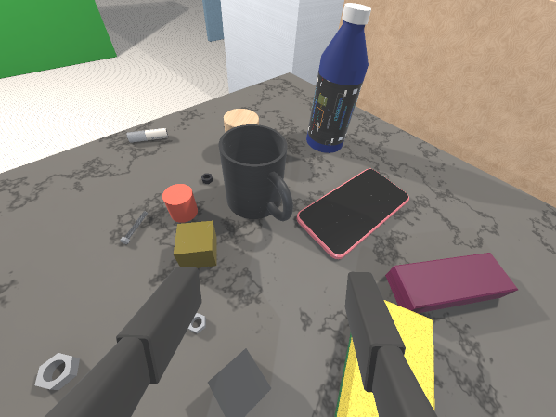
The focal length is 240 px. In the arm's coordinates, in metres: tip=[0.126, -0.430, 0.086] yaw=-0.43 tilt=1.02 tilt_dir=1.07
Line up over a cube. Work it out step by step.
Cube: at (239, 385)
Spot straight below the gripper: (265, 348)
Error right in the image ≈ -0.015 m
Error up in the image ≈ -0.028 m
Image right, in the arm's axes = (cos(yaw), sin(yaw)) = (cos(-0.43), sin(-0.43)) = (0.909, -0.417)
Image up, in the arm's axes = (-sin(yaw), cos(yaw)) = (0.417, 0.909)
Move = error right × image right + error up × image up = -0.015 × (0.909, -0.417) + (-0.028) × (0.417, 0.909) = (-0.025, -0.019) m
Target = tip + move = (0.126, -0.430) + (-0.025, -0.019) = (0.101, -0.449) m
Length of the move = √((-0.025)² + (-0.019)²) = 0.031 m
Lined up to begin with (within 0.02 m)? 0.031 ≥ 0.02, so no
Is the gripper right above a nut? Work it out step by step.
Nut: at (201, 325)
Spot straight below the gripper: (265, 348)
Error right in the image ≈ -0.055 m
Error up in the image ≈ 0.012 m
Image right, in the arm's axes = (cos(yaw), sin(yaw)) = (cos(-0.43), sin(-0.43)) = (0.909, -0.417)
Image up, in the arm's axes = (-sin(yaw), cos(yaw)) = (0.417, 0.909)
Move = error right × image right + error up × image up = -0.055 × (0.909, -0.417) + 0.012 × (0.417, 0.909) = (-0.045, 0.034) m
Target = tip + move = (0.126, -0.430) + (-0.045, 0.034) = (0.081, -0.396) m
Length of the move = √((-0.045)² + 0.034²) = 0.056 m
Lined up (within 0.02 m)? 0.056 ≥ 0.02, so no
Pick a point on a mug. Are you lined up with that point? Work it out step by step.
Mug: at (255, 179)
Spot straight below the gripper: (265, 348)
Error right in the image ≈ -0.025 m
Error up in the image ≈ 0.129 m
Image right, in the arm's axes = (cos(yaw), sin(yaw)) = (cos(-0.43), sin(-0.43)) = (0.909, -0.417)
Image up, in the arm's axes = (-sin(yaw), cos(yaw)) = (0.417, 0.909)
Move = error right × image right + error up × image up = -0.025 × (0.909, -0.417) + 0.129 × (0.417, 0.909) = (0.031, 0.128) m
Target = tip + move = (0.126, -0.430) + (0.031, 0.128) = (0.157, -0.302) m
Length of the move = √(0.031² + 0.128²) = 0.132 m
Lined up (within 0.02 m)? 0.132 ≥ 0.02, so no
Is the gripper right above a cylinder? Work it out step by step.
Cylinder: at (180, 202)
Spot straight below the gripper: (265, 348)
Error right in the image ≈ -0.102 m
Error up in the image ≈ 0.118 m
Image right, in the arm's axes = (cos(yaw), sin(yaw)) = (cos(-0.43), sin(-0.43)) = (0.909, -0.417)
Image up, in the arm's axes = (-sin(yaw), cos(yaw)) = (0.417, 0.909)
Move = error right × image right + error up × image up = -0.102 × (0.909, -0.417) + 0.118 × (0.417, 0.909) = (-0.044, 0.150) m
Target = tip + move = (0.126, -0.430) + (-0.044, 0.150) = (0.082, -0.280) m
Length of the move = √((-0.044)² + 0.150²) = 0.156 m
Lined up (within 0.02 m)? 0.156 ≥ 0.02, so no
